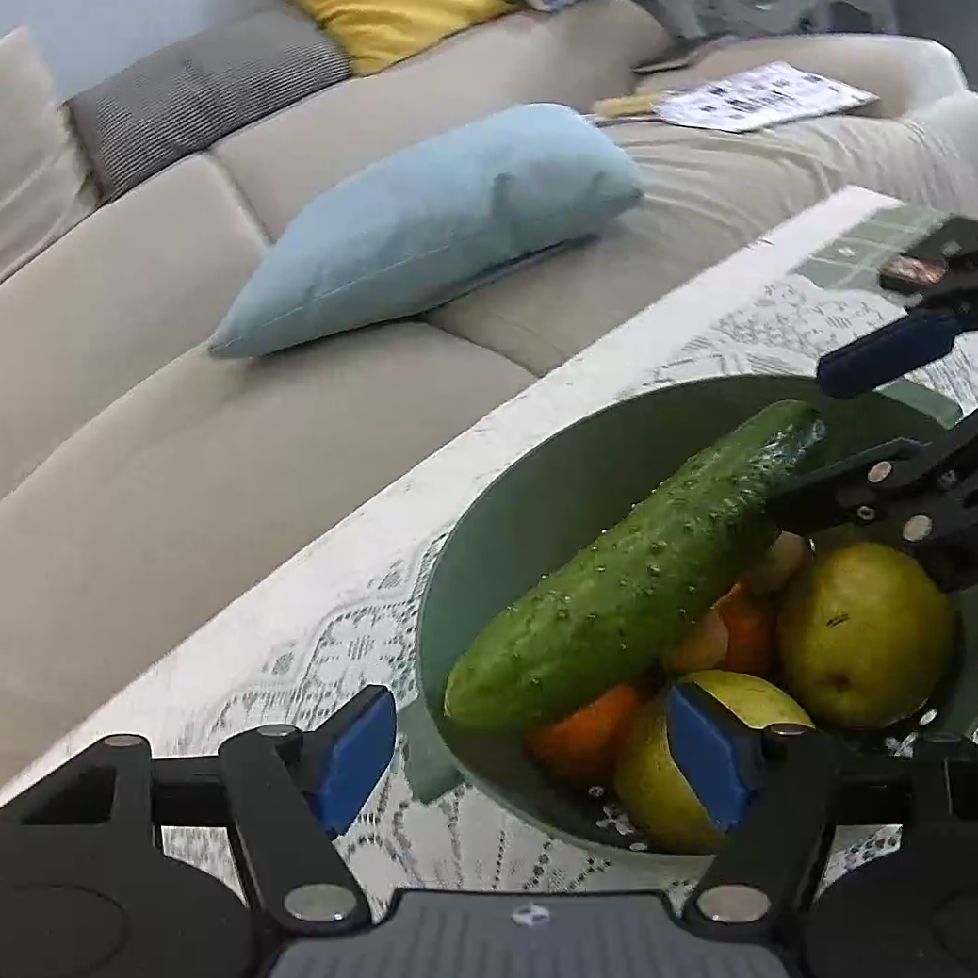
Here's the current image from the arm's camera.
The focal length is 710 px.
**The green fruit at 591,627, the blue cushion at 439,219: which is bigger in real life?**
the blue cushion

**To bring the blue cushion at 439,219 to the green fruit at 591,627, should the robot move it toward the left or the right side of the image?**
right

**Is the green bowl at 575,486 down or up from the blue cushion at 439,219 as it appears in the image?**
down

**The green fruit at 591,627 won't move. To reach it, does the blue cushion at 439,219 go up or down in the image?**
down

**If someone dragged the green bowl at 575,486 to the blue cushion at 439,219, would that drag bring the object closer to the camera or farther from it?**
farther

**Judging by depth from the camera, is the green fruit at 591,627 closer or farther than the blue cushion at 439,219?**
closer

